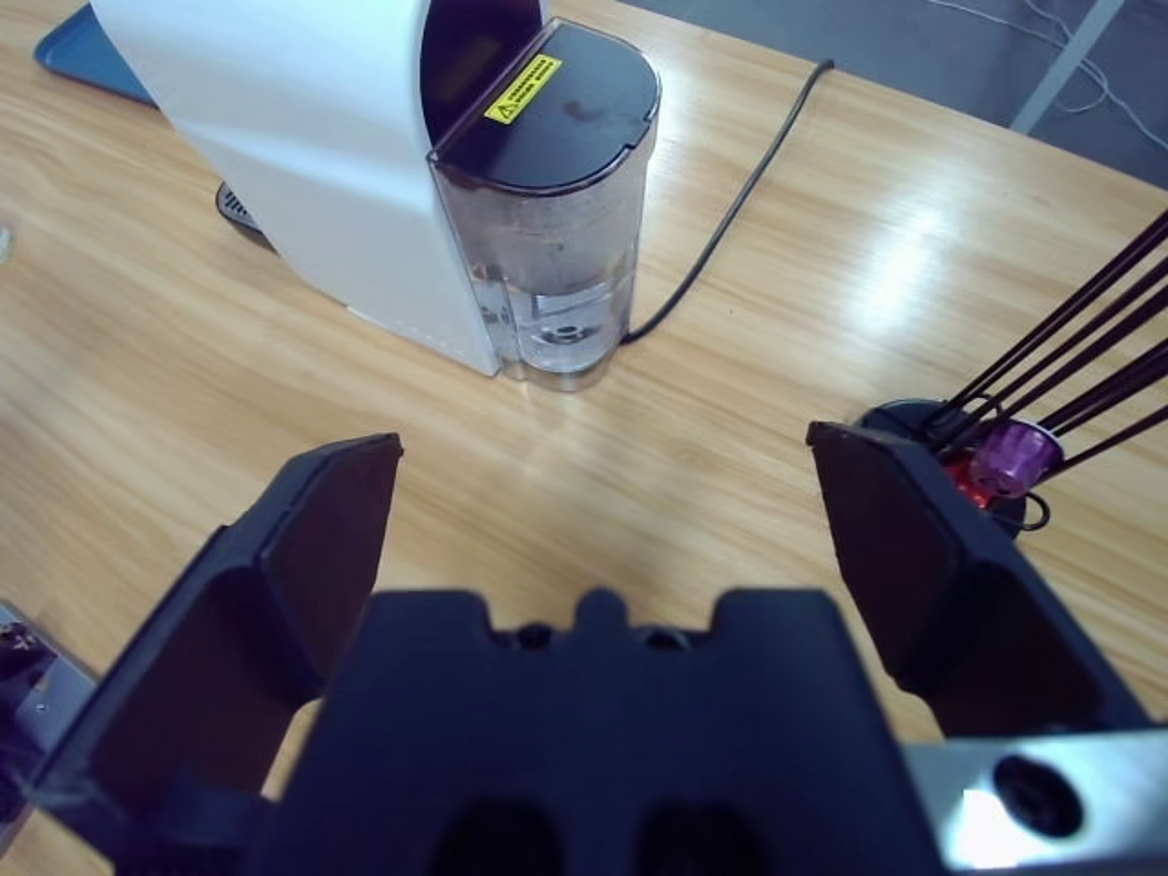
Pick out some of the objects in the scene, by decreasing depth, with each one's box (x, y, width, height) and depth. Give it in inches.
1. blue tray: [35, 5, 118, 101]; 20.3 in
2. purple coffee capsule: [969, 422, 95, 76]; 9.3 in
3. white coffee machine: [93, 0, 568, 389]; 8.5 in

